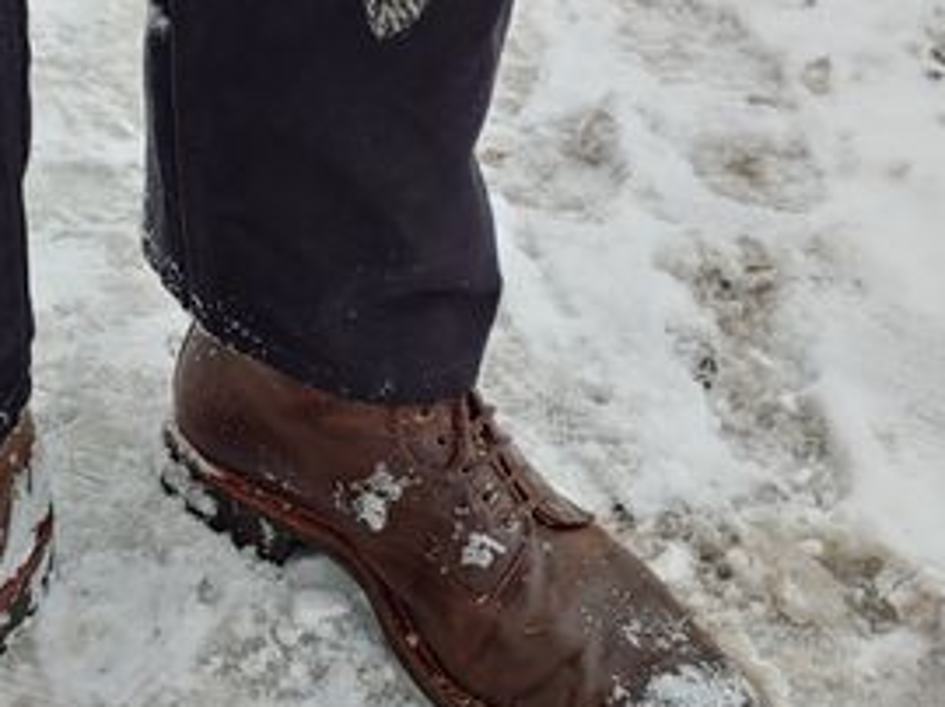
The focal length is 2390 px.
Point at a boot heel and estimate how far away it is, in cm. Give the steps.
Location: (225, 505)
Opposite edges: (166, 456), (288, 558)
Apparent size = √((288 - 166)² + (558 - 456)²) = 159 px
Real size ≈ 6.2 cm
Depth = focal length · real size / apparent size = 2390 · 6.2 / 159 = 93.2 cm
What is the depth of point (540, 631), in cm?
85.9
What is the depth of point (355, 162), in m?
0.79
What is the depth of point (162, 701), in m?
0.88
